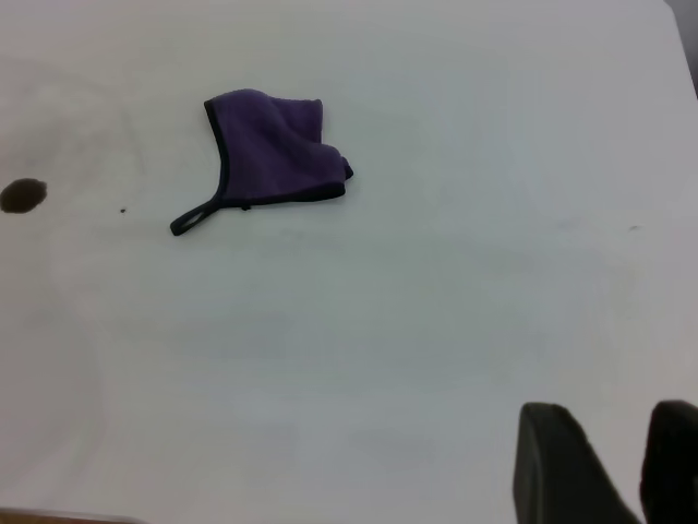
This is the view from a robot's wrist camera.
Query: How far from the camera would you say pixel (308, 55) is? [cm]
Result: Roughly 66.2 cm
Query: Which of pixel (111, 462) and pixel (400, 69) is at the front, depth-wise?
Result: Pixel (111, 462)
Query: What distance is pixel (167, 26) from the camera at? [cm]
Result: Roughly 67.7 cm
